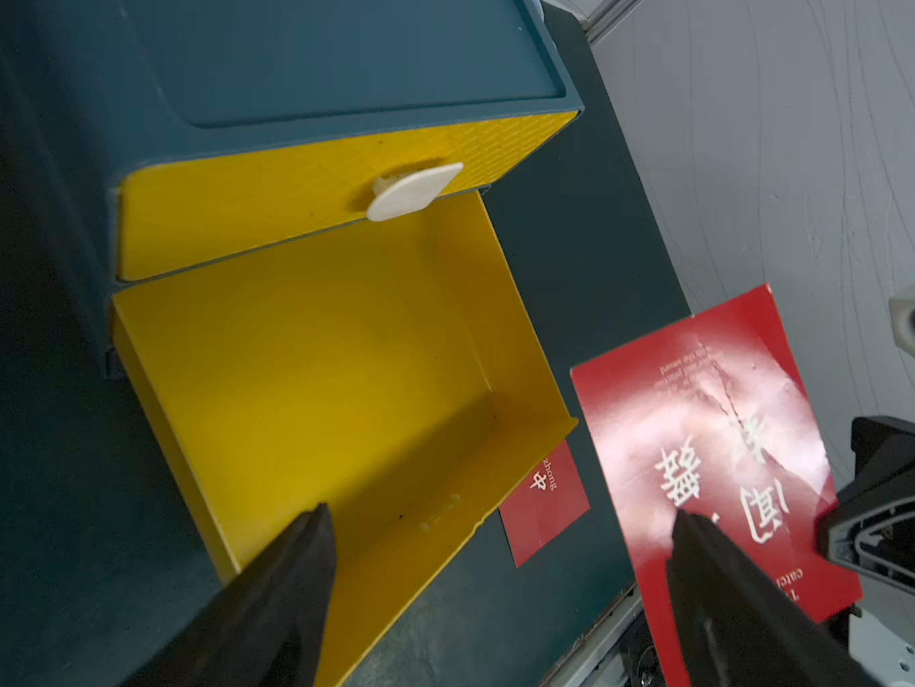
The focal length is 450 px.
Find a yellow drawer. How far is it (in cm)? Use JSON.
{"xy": [338, 368], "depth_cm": 25.4}
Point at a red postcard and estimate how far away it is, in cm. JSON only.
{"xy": [701, 421], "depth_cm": 21.2}
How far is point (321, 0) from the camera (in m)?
0.140
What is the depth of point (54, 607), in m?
0.208
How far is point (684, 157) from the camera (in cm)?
72.3
